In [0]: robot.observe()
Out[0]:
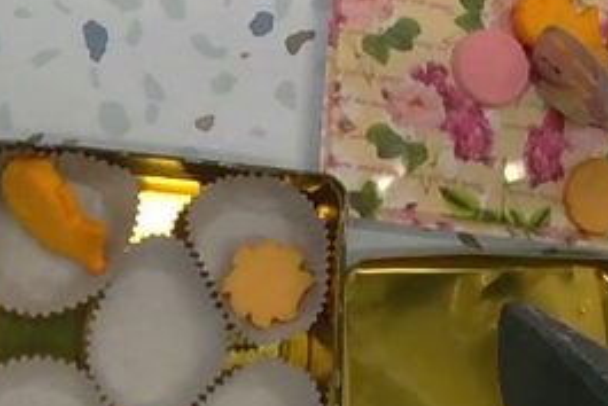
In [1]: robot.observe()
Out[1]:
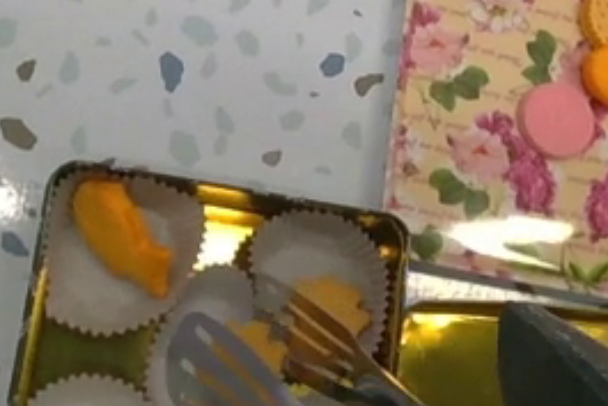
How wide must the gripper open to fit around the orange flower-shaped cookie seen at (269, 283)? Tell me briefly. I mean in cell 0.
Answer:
Roughly 3.9 cm.
